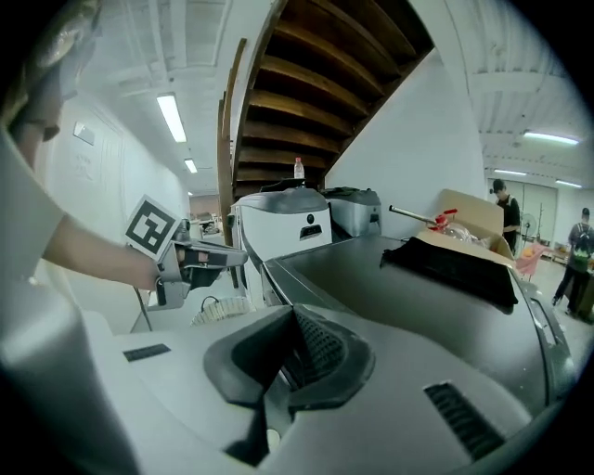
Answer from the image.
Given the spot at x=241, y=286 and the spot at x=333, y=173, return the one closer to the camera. The spot at x=241, y=286.
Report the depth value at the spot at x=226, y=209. Approximately 1.462 metres.
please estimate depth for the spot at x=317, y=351 Approximately 0.074 metres.
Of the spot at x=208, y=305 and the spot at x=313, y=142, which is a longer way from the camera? The spot at x=313, y=142.
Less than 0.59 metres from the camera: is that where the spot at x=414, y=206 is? No.
